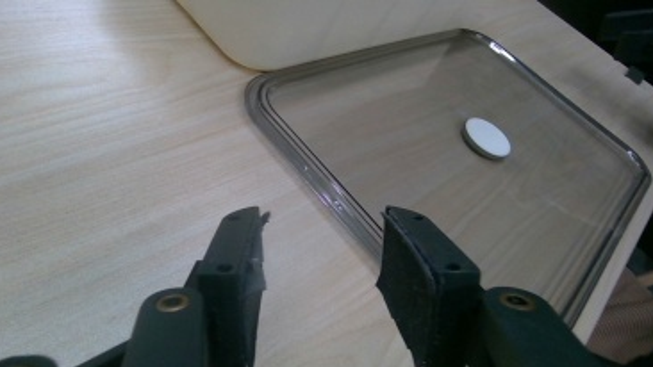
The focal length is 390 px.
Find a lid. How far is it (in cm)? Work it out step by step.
Location: (364, 111)
Opposite edges: (324, 60), (597, 278)
Span in the image = √((597 − 324)² + (278 − 60)²) = 349 px
Physical span ≈ 21.5 cm
Depth = focal length × physical span ÷ span in the image = 390 × 21.5 ÷ 349 = 24.0 cm
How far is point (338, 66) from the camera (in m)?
0.26
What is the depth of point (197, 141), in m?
0.19
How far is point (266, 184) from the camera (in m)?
0.19
